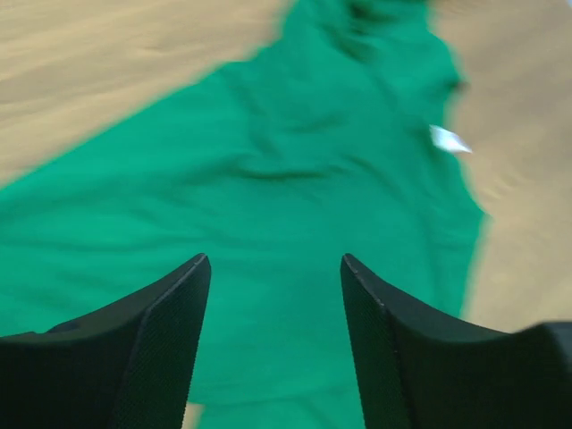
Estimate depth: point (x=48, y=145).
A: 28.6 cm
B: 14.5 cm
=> A: 28.6 cm
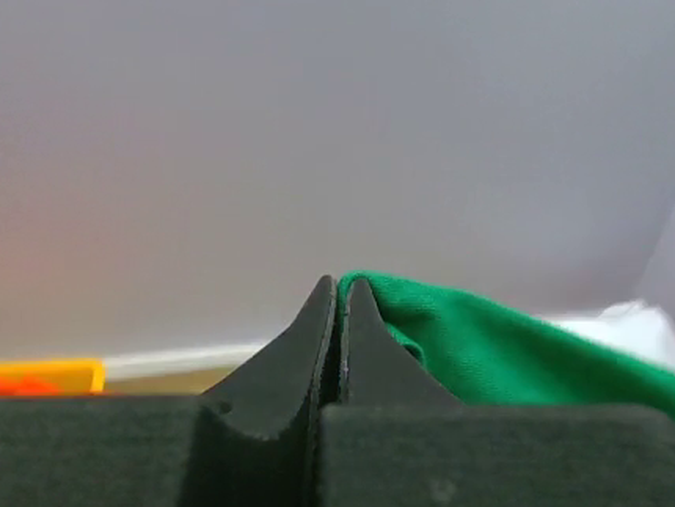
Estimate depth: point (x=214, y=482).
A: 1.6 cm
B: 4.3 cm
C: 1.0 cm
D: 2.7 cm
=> B: 4.3 cm
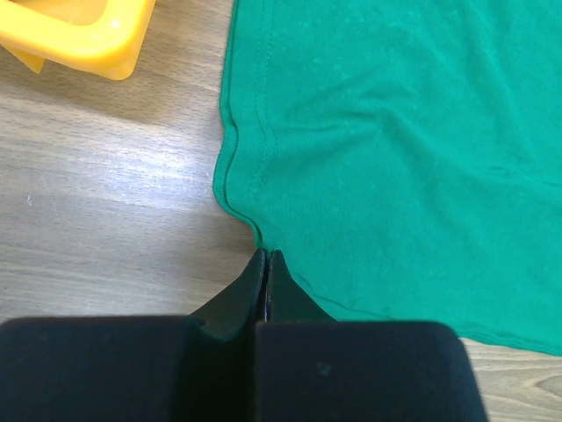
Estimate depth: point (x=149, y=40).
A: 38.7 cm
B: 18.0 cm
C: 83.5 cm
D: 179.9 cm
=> B: 18.0 cm
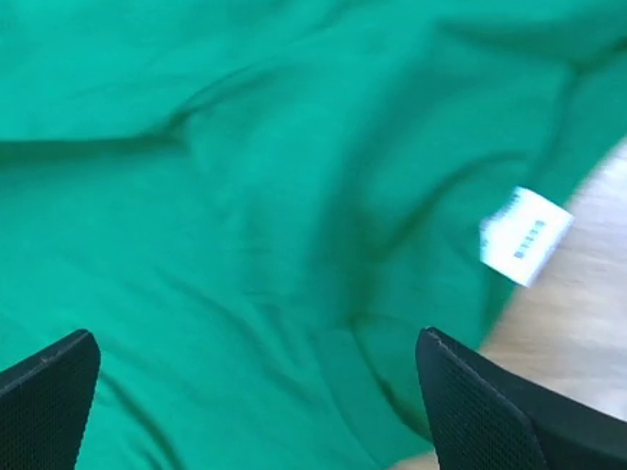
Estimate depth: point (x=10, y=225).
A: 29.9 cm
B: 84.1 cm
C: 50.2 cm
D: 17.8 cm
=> A: 29.9 cm
